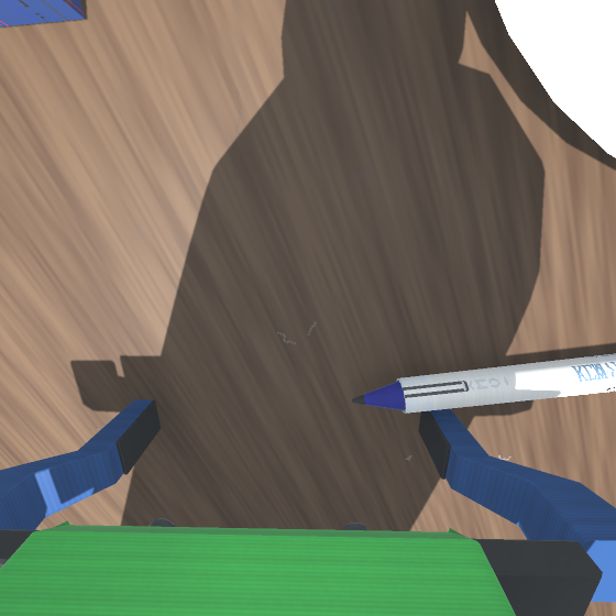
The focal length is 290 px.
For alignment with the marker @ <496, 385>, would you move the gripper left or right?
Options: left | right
right

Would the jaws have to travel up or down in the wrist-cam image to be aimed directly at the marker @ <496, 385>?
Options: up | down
up

